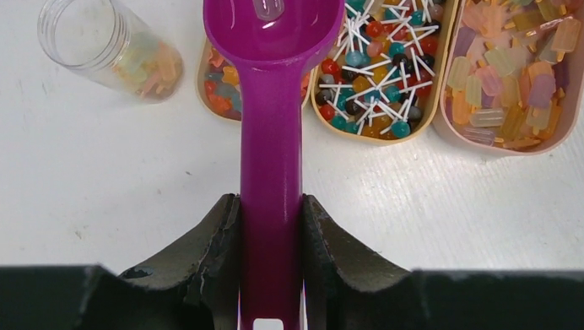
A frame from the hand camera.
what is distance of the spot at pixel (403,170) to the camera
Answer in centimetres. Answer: Depth: 33.8 cm.
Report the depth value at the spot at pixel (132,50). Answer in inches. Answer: About 10.7 in.
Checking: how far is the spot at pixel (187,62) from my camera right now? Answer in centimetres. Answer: Around 36.2 cm.
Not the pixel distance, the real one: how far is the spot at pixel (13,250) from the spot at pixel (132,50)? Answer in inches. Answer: About 10.8 in, straight-line.
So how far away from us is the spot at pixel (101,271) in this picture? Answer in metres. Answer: Depth: 0.034 m.
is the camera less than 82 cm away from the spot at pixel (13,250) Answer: yes
